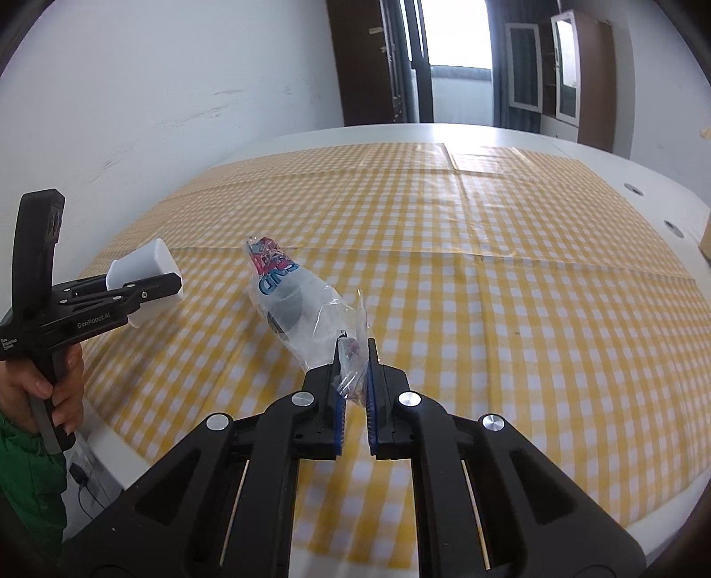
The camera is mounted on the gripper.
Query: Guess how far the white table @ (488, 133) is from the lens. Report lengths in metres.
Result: roughly 0.721 m
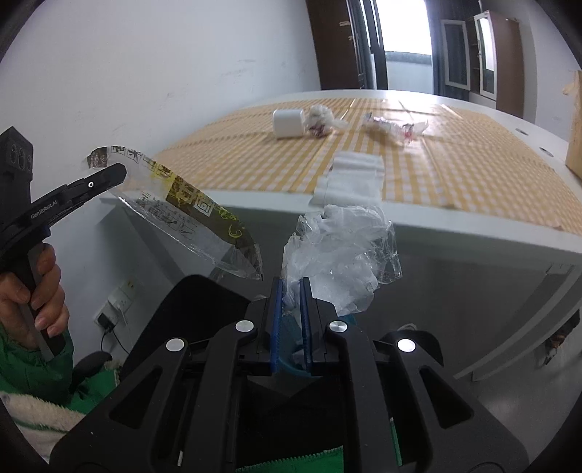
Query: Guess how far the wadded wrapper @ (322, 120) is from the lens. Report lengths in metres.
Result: roughly 0.398 m
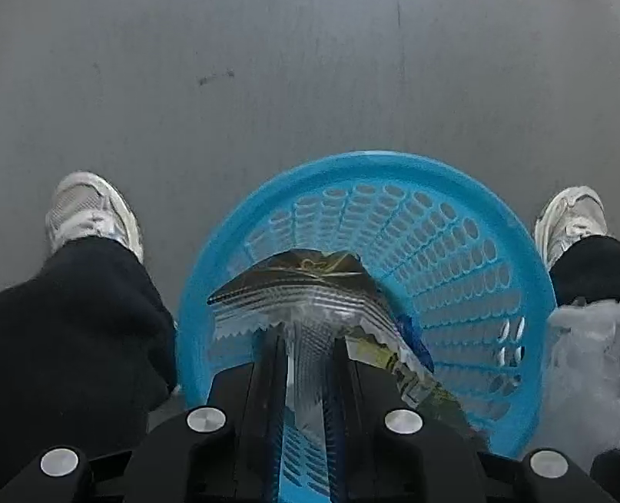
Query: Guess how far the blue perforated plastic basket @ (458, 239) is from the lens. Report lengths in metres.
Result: roughly 0.377 m
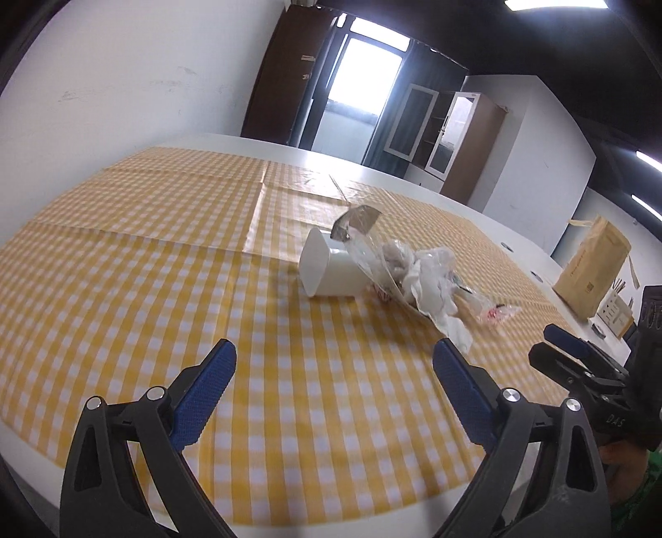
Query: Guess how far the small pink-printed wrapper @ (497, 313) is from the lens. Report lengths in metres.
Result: roughly 0.315 m
